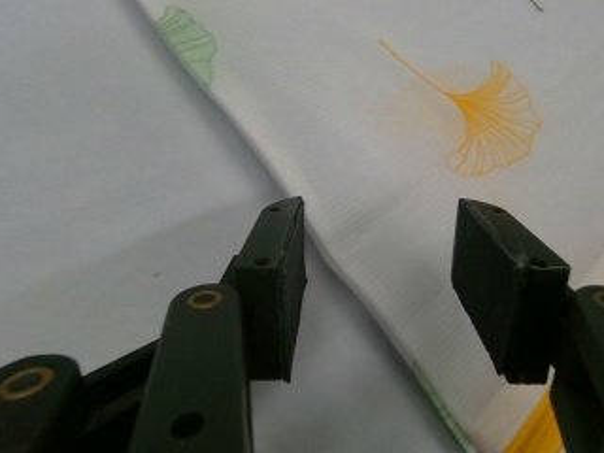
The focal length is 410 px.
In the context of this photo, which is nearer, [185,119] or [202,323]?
[202,323]

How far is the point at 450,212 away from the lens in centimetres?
12.5

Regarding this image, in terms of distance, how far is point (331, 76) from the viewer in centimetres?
13.3

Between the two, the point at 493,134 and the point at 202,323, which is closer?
the point at 202,323

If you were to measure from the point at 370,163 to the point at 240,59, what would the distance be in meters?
0.05

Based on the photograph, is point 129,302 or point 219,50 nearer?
point 129,302

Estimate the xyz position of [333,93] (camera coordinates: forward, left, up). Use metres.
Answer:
(0.131, -0.010, 0.043)

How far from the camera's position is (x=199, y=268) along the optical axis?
10.8 centimetres

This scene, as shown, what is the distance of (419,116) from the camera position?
0.14m

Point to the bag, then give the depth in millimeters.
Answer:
(467, 85), 142 millimeters

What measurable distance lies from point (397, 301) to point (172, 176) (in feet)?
0.23

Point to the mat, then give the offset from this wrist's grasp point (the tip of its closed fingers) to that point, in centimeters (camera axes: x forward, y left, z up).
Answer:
(340,138), offset (1.6, 0.8, 3.4)

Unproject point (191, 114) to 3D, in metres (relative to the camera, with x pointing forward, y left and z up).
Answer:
(0.121, 0.031, 0.032)

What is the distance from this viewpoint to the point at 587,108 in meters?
0.15

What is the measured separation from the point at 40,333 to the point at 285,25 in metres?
0.11

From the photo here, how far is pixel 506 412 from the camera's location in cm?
9.5

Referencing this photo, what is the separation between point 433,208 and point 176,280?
77mm

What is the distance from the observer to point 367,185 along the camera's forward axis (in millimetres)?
123

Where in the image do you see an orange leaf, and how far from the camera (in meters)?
[491,117], 0.140 meters

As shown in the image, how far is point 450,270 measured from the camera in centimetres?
11.6
